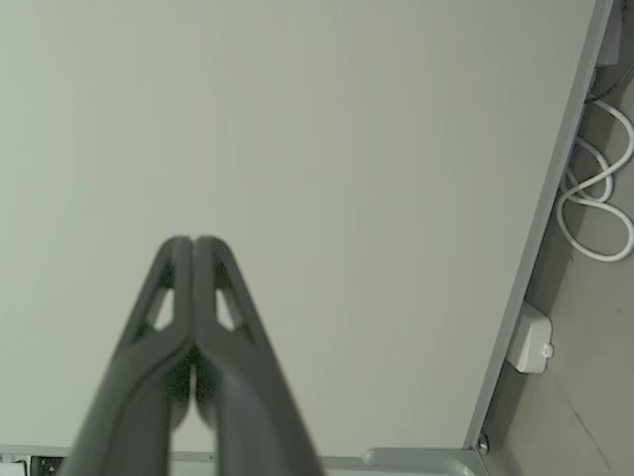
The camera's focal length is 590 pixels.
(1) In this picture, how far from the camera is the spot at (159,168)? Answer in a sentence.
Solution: The spot at (159,168) is at a depth of 0.720 metres.
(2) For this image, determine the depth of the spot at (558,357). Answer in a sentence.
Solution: Looking through the camera, the spot at (558,357) is about 0.932 metres away.
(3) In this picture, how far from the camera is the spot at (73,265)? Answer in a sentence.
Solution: The spot at (73,265) sits 0.768 metres from the camera.
